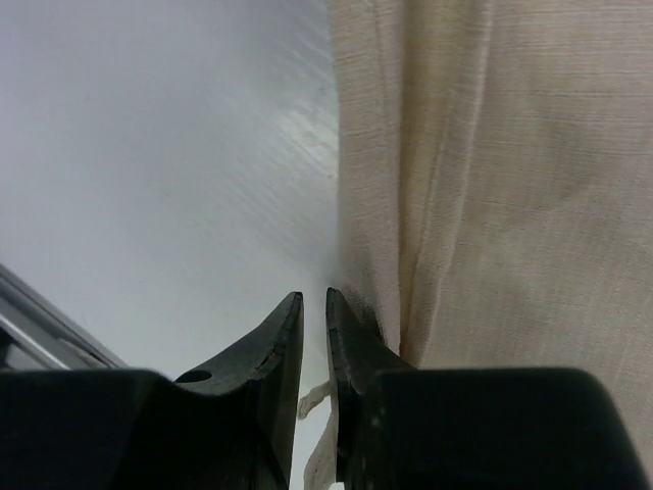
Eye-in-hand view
The distance between the camera and the surface at (6, 170) comes out to 20 cm.
The depth at the surface at (455, 259) is 14 cm.
The distance between the lens and the surface at (538, 312) is 14 cm.
The z-distance from the camera to the surface at (44, 298) is 23 cm.
When the surface at (295, 208) and the surface at (509, 143) are compared by camera distance, the farther is the surface at (295, 208).
Along the camera's viewing axis, the surface at (234, 98) is 15 cm out.
